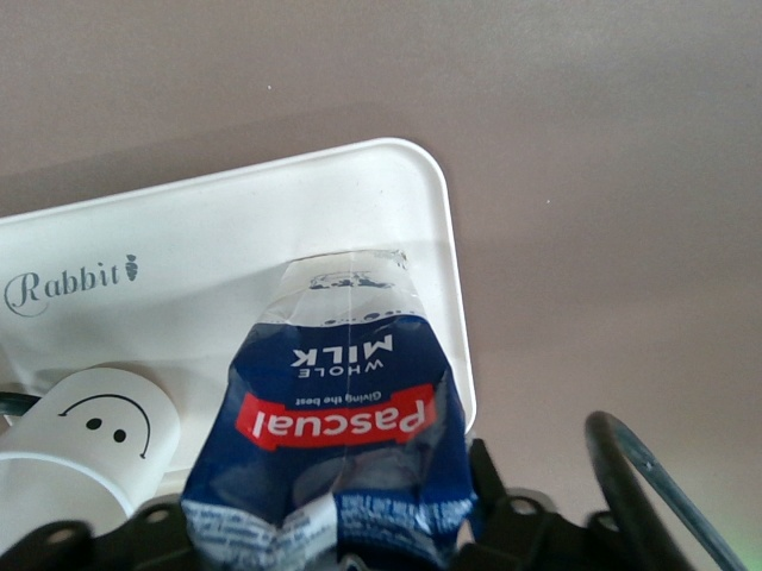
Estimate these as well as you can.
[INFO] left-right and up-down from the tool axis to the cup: Left: 5.6 in, down: 1.4 in.
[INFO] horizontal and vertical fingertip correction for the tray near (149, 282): Left: 5.1 in, up: 1.9 in.
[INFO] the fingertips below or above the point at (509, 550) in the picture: Above.
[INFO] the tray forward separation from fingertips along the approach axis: 4.8 in.
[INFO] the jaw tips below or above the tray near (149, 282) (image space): Below.
